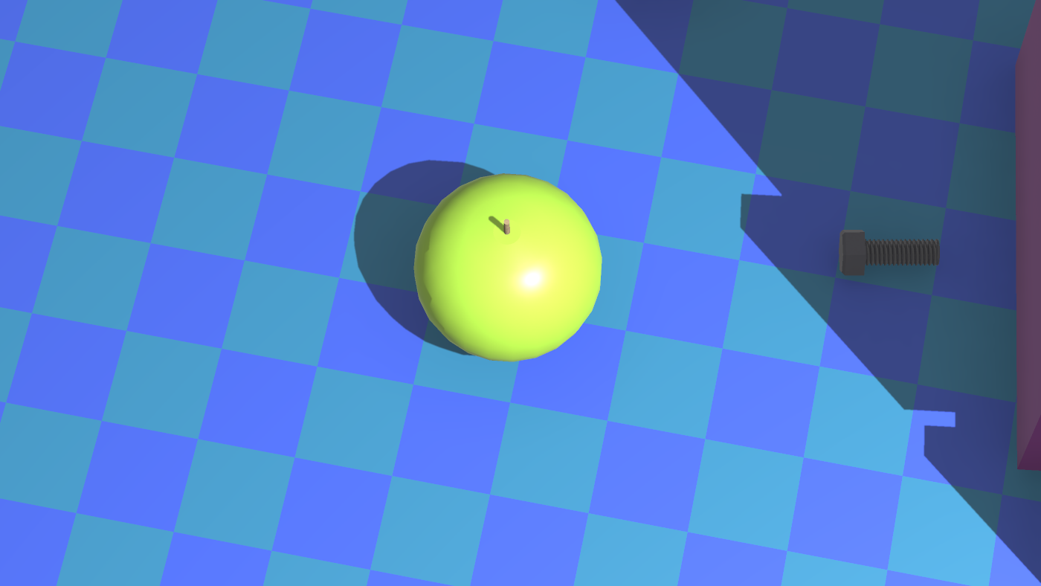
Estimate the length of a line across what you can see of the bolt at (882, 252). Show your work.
Actual span ~ 4.4 cm
Endpoints: (839, 252), (939, 252)
Apparent span = 939 - 839 = 100 px
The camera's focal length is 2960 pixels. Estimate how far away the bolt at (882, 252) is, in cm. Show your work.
Depth = focal length * actual span / apparent span = 2960 * 4.4 / 100 = 130.2 cm
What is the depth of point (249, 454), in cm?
125.8
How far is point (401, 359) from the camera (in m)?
1.275
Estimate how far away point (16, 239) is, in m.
1.298
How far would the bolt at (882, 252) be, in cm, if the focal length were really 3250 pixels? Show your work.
Depth = focal length * actual span / apparent span = 3250 * 4.4 / 100 = 143.0 cm
